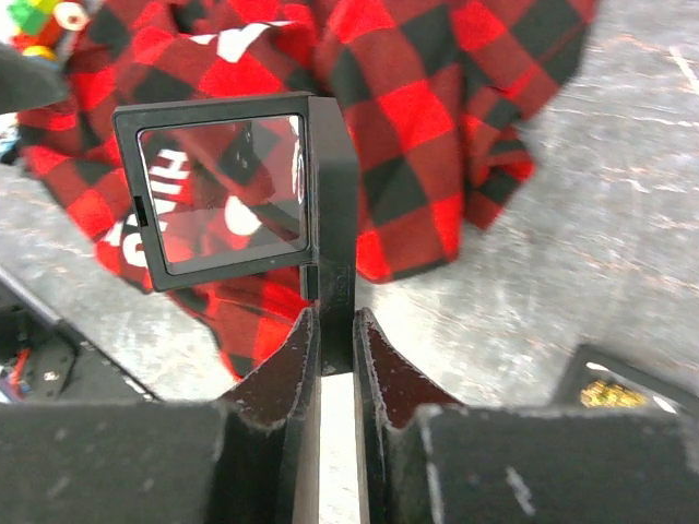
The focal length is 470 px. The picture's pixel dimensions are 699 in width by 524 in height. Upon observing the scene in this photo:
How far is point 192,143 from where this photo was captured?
0.160 meters

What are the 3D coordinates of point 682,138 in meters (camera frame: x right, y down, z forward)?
(0.205, -0.076, 0.291)

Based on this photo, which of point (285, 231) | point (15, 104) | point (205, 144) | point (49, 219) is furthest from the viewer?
point (49, 219)

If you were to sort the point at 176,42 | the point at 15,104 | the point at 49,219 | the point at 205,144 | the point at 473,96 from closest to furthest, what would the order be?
the point at 205,144 → the point at 15,104 → the point at 176,42 → the point at 473,96 → the point at 49,219

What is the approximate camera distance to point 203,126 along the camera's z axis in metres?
0.159

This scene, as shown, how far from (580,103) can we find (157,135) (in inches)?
10.98

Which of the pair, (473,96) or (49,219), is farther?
(49,219)

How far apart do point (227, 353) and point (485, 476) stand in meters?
0.343

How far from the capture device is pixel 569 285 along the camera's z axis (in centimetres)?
30.9

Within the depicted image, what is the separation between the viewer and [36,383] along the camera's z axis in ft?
1.627

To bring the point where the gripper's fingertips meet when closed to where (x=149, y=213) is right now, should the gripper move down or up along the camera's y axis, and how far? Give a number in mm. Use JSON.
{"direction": "up", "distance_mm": 34}

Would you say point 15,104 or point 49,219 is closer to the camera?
point 15,104

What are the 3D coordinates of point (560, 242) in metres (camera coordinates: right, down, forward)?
(0.140, -0.013, 0.313)

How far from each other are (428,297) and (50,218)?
0.443 meters

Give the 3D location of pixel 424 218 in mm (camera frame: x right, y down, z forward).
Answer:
(47, -27, 299)

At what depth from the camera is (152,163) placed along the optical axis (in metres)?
0.158

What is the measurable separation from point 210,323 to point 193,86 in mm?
177

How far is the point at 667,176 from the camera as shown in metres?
0.293

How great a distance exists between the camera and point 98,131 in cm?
47.2

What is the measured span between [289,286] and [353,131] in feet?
0.347

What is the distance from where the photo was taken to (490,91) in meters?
0.313

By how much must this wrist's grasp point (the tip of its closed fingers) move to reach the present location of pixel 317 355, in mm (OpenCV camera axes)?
(-4, 4, -42)

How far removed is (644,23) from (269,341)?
0.330 m

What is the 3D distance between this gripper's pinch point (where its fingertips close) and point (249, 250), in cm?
5.5

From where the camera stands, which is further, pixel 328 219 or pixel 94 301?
pixel 94 301

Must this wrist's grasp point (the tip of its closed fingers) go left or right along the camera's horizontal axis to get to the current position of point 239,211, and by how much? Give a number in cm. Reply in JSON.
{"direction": "left", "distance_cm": 3.8}

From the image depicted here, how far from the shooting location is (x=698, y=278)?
11.07 inches
